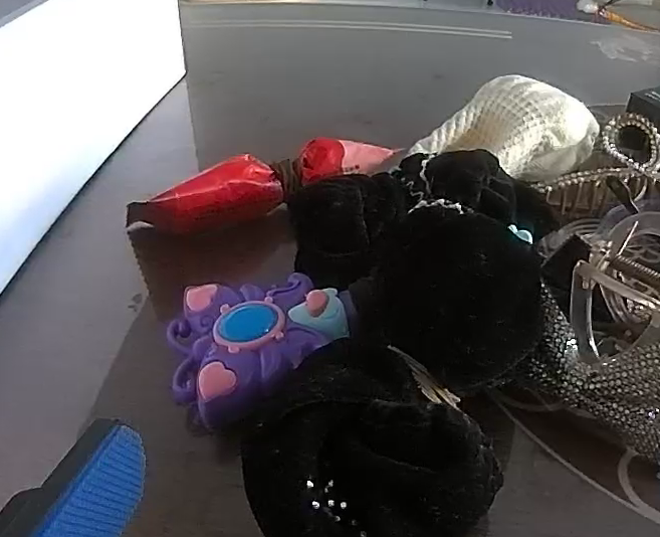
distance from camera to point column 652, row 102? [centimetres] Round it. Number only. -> 30
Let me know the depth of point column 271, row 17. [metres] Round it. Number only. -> 0.55
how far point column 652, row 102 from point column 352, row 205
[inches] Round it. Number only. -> 8
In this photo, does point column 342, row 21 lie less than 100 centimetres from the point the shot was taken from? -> yes
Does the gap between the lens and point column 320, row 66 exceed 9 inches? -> yes
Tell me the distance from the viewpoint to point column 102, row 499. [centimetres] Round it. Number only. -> 9
